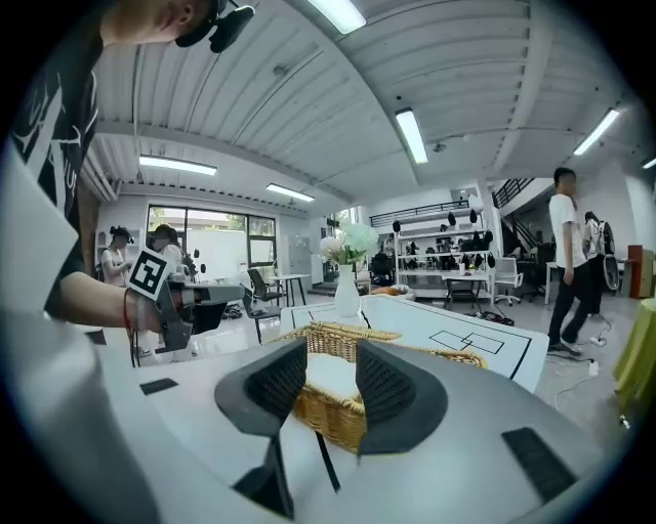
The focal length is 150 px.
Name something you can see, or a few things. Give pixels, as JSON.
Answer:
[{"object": "basket", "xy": [326, 411]}]

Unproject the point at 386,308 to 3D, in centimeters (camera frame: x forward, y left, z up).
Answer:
(65.4, -25.3, -20.3)

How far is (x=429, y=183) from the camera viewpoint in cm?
320.0

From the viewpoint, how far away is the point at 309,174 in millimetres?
3097

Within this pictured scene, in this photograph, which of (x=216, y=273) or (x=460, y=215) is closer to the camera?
(x=460, y=215)

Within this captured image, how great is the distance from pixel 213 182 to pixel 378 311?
4.099m

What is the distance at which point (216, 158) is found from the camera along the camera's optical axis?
203.5cm

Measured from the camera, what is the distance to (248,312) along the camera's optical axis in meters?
1.682

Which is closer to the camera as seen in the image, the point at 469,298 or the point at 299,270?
the point at 469,298

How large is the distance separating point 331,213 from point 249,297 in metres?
3.874

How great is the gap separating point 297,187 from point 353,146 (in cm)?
178.9

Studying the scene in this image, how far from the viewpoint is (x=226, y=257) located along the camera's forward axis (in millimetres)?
3815

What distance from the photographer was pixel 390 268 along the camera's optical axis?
3.954 meters

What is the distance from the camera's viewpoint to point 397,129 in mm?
1758

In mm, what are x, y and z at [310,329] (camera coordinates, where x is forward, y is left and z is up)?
(311, 43, -140)

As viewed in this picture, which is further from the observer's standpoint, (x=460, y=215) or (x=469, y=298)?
(x=460, y=215)

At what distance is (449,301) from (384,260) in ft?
6.099

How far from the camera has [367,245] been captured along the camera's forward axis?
1.612 feet
